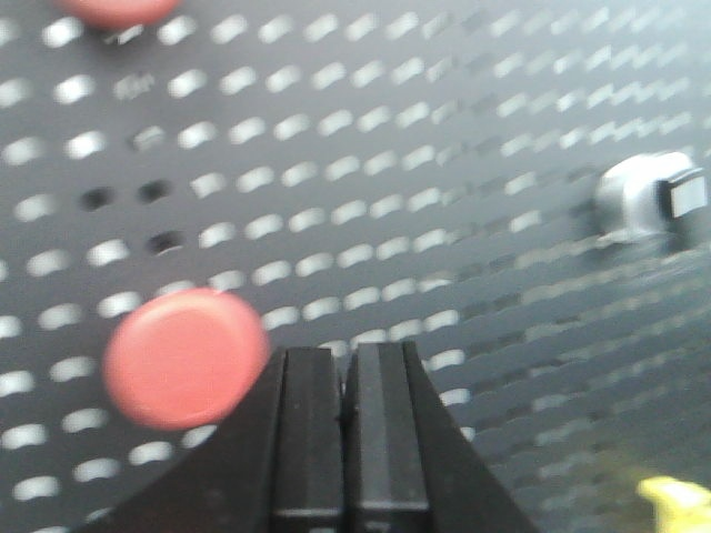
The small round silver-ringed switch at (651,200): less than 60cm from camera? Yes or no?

yes

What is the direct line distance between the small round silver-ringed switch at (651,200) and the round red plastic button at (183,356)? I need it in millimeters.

~206mm

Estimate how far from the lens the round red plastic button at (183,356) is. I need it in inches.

~6.1in

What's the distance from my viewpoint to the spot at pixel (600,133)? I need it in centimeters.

~24.3cm

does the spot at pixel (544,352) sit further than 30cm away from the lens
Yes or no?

no

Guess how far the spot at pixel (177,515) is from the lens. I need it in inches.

~2.4in

